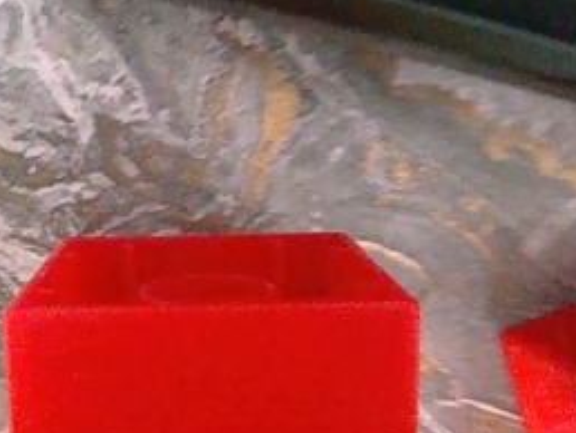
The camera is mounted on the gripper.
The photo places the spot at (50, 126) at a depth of 4.1 inches.
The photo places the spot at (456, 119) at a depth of 4.6 inches.
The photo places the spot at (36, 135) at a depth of 4.1 inches.
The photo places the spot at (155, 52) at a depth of 4.2 inches.
